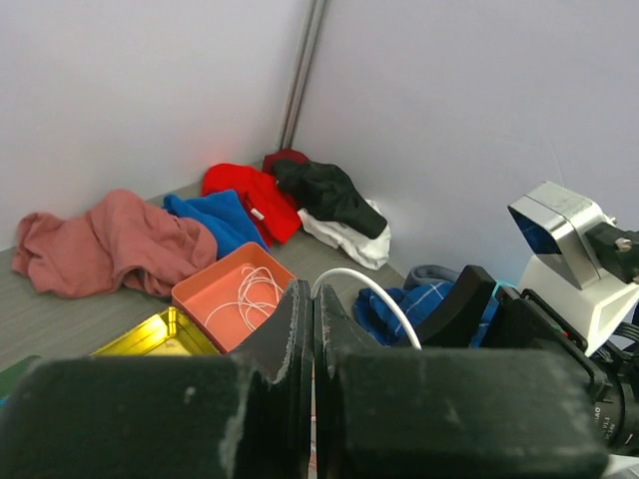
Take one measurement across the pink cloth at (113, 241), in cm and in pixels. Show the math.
Physical size: about 16.7 cm
Edge pixels: (113, 191), (114, 290)
Size in pixels = sqrt((114 - 113)^2 + (290 - 191)^2) = 99 px
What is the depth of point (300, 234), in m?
0.855
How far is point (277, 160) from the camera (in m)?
0.908
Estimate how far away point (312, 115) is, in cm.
91.6
